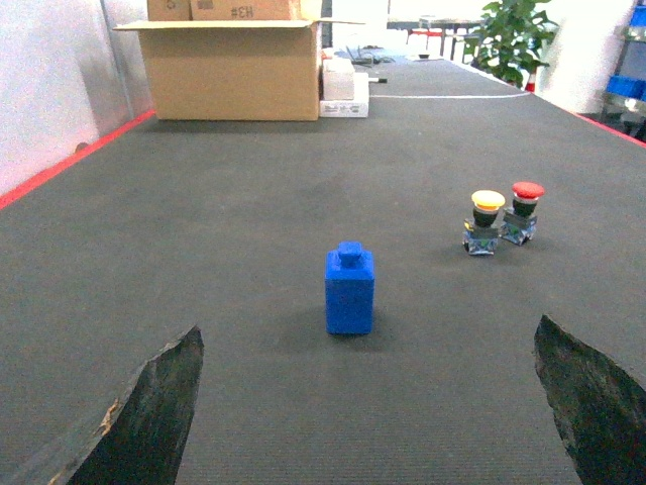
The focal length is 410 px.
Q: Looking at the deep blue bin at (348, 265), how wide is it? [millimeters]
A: roughly 44 millimeters
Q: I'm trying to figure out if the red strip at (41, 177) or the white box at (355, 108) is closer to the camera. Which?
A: the red strip
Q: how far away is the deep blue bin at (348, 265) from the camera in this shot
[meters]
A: roughly 0.378 meters
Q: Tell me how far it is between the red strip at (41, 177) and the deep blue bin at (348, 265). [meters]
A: roughly 0.753 meters
